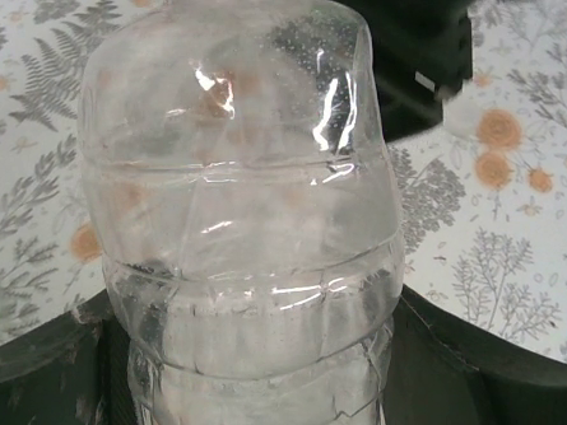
Q: Estimate, in the real 3D scene, the distance from the surface at 445,14 to the surface at 297,410. Answer in cm.
A: Approximately 19.1 cm.
Q: What's the range from the camera to the surface at 217,353 in cm?
A: Approximately 7.8 cm.
Q: Distance of the surface at 64,372 from camera < 3 cm?
A: No.
